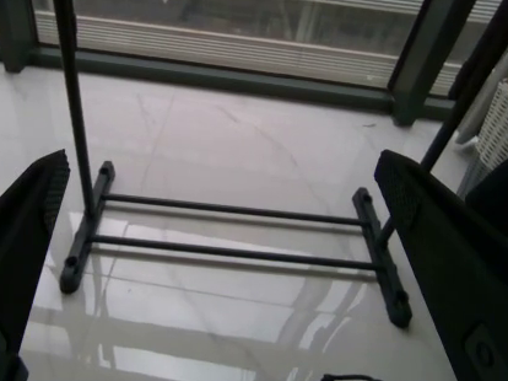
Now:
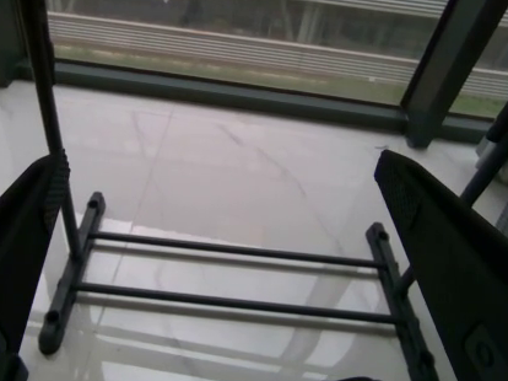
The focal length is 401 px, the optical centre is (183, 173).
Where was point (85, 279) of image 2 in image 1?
[99, 232]
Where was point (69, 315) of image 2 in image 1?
[85, 262]
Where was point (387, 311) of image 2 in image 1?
[368, 260]
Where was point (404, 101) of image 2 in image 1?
[390, 84]
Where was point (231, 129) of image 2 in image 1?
[229, 109]
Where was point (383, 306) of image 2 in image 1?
[365, 256]
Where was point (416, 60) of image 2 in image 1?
[400, 50]
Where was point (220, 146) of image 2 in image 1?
[219, 124]
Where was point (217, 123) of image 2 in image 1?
[216, 104]
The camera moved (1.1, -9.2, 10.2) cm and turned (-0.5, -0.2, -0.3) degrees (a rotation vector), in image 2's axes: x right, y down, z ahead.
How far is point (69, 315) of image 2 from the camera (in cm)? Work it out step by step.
Same point in image 1: (85, 262)
Lens distortion: small
With the camera's turn undone = (85, 262) rotated by (0.5, 0.2, 0.3) degrees = (86, 258)
Disparity in y = 258 - 315 = -57 px
Pixels from centre = 258 - 173 = 85 px
Depth = (focal length * move down - pixels from centre * move ahead) / disparity = (401 * (-9.2) - 85 * 10.2) / (-57) = (-3689.2 - 867) / (-57) = -4556.2 / (-57) = 79.9 cm
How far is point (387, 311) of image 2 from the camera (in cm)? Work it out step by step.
Same point in image 1: (368, 260)
Lens distortion: small
With the camera's turn undone = (368, 260) rotated by (0.5, 0.2, 0.3) degrees = (369, 257)
Disparity in y = 257 - 311 = -54 px
Pixels from centre = 257 - 173 = 84 px
Depth = (focal length * move down - pixels from centre * move ahead) / disparity = (401 * (-9.2) - 84 * 10.2) / (-54) = (-3689.2 - 856.8) / (-54) = -4546 / (-54) = 84.2 cm
